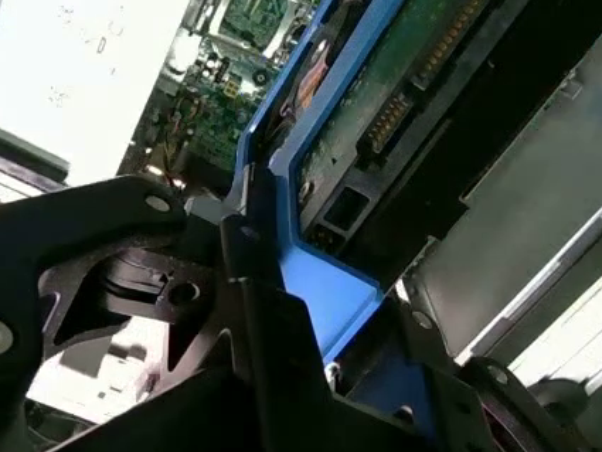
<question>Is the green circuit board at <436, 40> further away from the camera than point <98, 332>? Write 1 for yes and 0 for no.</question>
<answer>1</answer>
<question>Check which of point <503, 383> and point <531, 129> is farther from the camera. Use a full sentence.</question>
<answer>In this photo, of point <503, 383> and point <531, 129>, the more distant one is point <531, 129>.</answer>
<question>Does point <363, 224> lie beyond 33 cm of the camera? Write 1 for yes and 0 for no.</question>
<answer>0</answer>
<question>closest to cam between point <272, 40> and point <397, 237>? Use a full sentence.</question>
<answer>Comparing point <272, 40> with point <397, 237>, the nearer to the camera is point <397, 237>.</answer>
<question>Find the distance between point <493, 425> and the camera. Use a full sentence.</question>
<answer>Point <493, 425> appears at a camera distance of 11.5 cm.</answer>
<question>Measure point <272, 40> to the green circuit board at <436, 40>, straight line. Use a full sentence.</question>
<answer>The direct distance between point <272, 40> and the green circuit board at <436, 40> works out to 29.3 cm.</answer>
